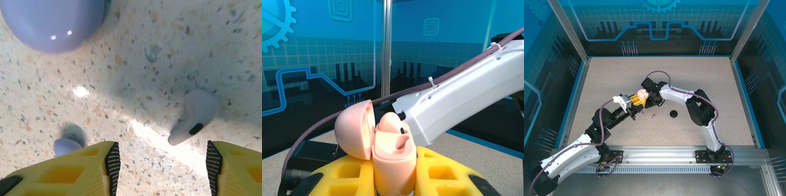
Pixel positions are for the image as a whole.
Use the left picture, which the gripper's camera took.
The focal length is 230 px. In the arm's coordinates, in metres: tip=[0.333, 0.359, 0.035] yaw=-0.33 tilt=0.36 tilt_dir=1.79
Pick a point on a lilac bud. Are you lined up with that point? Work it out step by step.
Lilac bud: at (196, 115)
Going straight down, the gripper lands at: (171, 129)
Gap right in the picture ~ 0.013 m
Gap up in the picture ~ 0.010 m
Picture right, in the arm's axes = (cos(yaw), sin(yaw)) = (cos(-0.33), sin(-0.33)) = (0.946, -0.324)
Picture up, in the arm's axes = (-sin(yaw), cos(yaw)) = (0.324, 0.946)
Move = gap right * picture right + gap up * picture up = 0.013 * (0.946, -0.324) + 0.010 * (0.324, 0.946) = (0.016, 0.005) m
New position = tip + move = (0.333, 0.359) + (0.016, 0.005) = (0.349, 0.364) m
Length of the move = sqrt(0.016**2 + 0.005**2) = 0.017 m
Lined up (within 0.02 m)? 0.017 < 0.02, so yes
